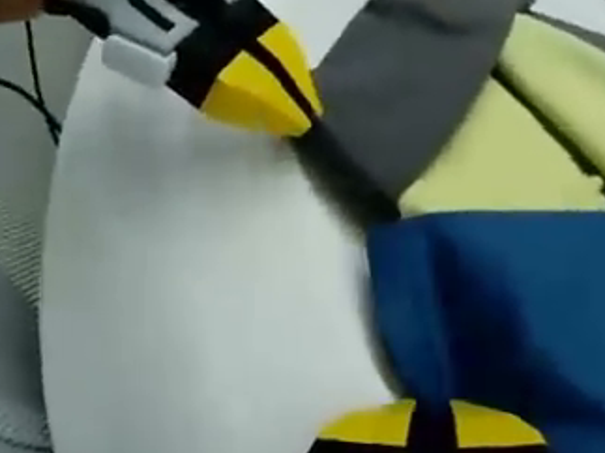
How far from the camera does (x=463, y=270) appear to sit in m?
0.12

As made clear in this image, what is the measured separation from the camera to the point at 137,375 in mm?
136

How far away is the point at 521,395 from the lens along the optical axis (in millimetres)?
93

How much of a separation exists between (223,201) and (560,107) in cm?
17.9

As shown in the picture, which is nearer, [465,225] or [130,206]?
[465,225]

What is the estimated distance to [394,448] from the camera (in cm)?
7.8

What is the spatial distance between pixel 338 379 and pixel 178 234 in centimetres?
9.3

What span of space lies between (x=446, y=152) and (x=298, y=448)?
14.1cm

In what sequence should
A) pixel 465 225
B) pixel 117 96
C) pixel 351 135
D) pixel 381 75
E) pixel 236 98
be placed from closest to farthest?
pixel 465 225
pixel 236 98
pixel 351 135
pixel 381 75
pixel 117 96

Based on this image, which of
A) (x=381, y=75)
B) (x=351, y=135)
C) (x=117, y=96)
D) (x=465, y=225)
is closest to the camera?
(x=465, y=225)

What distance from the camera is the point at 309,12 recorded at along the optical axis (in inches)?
11.62

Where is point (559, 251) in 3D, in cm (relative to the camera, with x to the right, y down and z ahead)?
(7.8, 0.8, 10.4)

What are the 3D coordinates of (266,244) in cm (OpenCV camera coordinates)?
(-1.5, 0.7, 16.1)

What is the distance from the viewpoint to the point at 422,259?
0.13 metres

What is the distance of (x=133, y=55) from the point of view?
0.443 feet

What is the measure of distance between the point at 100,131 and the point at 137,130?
0.110 ft

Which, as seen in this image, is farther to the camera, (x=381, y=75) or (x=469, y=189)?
(x=381, y=75)

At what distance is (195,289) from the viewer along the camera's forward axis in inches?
6.08

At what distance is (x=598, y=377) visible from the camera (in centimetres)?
8.1

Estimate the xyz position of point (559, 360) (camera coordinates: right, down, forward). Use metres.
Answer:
(0.067, 0.038, 0.087)

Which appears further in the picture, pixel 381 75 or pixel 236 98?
pixel 381 75

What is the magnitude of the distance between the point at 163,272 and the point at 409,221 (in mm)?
103

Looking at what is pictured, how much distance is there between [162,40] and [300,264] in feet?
0.34
